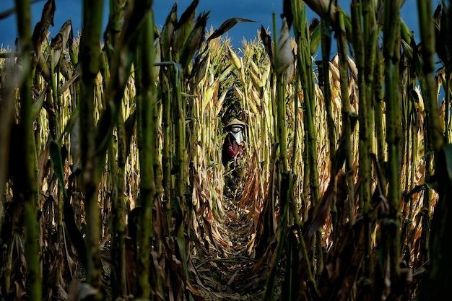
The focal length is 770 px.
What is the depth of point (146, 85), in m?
3.211
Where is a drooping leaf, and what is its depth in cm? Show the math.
Position in the image: (58, 164)
Endpoints: (53, 140), (65, 197)
Size in pixels = √((65 − 53)² + (197 − 140)²) = 58 px
True size ≈ 28.0 cm
Depth = focal length × true size / size in pixels = 770 × 28.0 / 58 = 371.7 cm
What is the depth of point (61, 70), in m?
5.317
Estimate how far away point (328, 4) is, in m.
3.981
